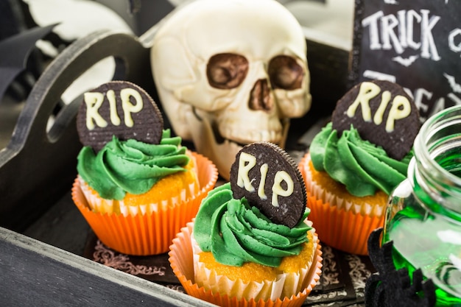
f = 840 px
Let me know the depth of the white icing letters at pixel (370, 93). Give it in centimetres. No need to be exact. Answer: 43
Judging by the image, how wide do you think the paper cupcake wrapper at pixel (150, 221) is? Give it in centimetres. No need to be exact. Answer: 7
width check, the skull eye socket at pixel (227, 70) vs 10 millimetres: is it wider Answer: Yes
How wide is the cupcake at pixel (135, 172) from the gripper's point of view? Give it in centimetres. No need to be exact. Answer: 7
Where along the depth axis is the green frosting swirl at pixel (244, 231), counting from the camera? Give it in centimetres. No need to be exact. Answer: 38
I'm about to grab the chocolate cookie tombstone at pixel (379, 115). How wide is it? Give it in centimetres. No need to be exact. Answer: 4
